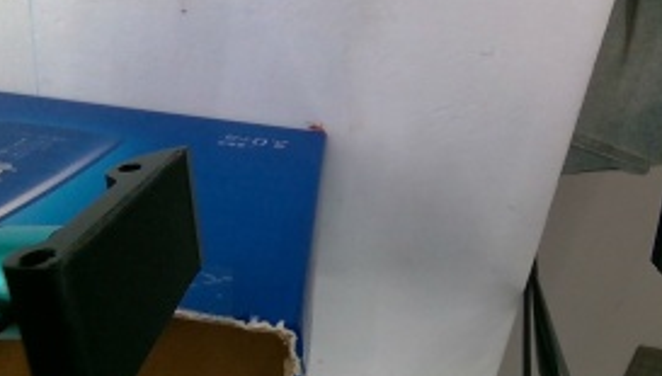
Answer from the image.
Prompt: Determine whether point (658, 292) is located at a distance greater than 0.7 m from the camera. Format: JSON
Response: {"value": true}

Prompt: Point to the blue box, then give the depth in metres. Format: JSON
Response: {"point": [267, 197], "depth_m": 0.223}

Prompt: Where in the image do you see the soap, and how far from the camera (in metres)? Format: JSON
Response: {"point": null, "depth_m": null}

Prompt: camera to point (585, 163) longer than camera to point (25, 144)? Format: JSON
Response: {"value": true}

